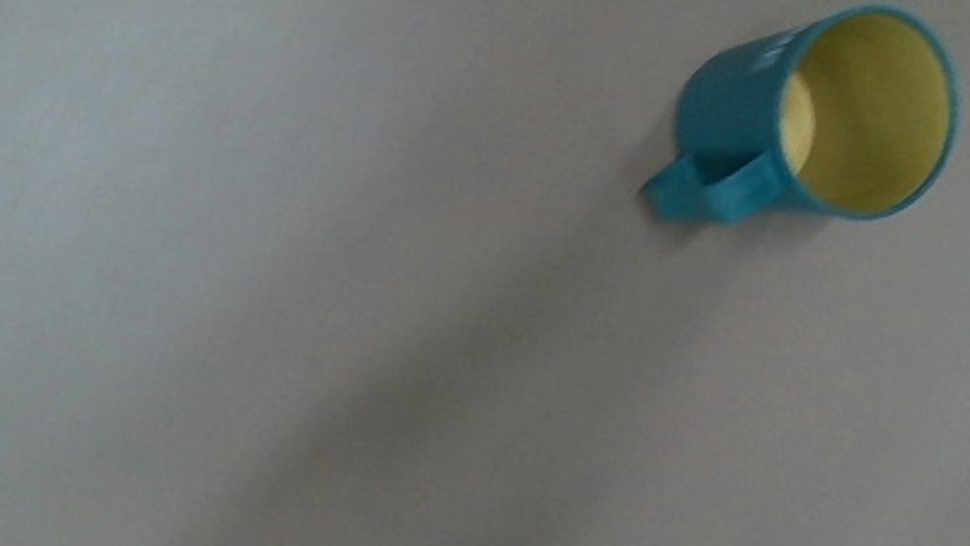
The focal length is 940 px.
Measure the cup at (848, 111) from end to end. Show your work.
Physical span ≈ 11.3 cm
Edges: (679, 115), (957, 110)
Span in pixels = √((957 - 679)² + (115 - 110)²) = 278 px
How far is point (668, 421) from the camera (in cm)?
45.7
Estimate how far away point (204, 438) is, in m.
0.399
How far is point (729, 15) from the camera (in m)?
0.432
